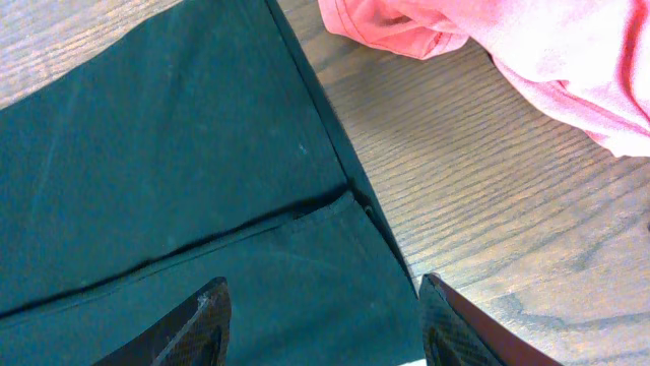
Question: Which direction and how far sideways to align the fingertips with the red garment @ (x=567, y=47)? No need to be exact. Don't use digits.
Answer: right by fourteen centimetres

Question: Does the TCP fall short of the red garment after 30 centimetres along its heading? (Y/N)
Answer: N

Question: In the picture from the camera on the wrist, what's the up/down difference between the red garment and the gripper's direction line? No need to be exact. Don't use digits.
Answer: up by six centimetres

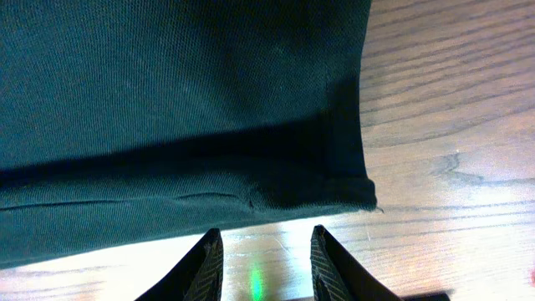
Question: Which direction and how far sideways to align the fingertips with the fabric @ (x=180, y=125)? No need to be exact. Don't use digits.
Answer: left by four centimetres

Question: Does the TCP fall short of the fabric @ (x=180, y=125) after 7 centimetres along its heading? (Y/N)
Answer: N

Question: In the picture from the camera on the wrist, what's the up/down difference between the fabric @ (x=180, y=125) and the gripper's direction line? No need to be exact. Don't use digits.
Answer: up by three centimetres

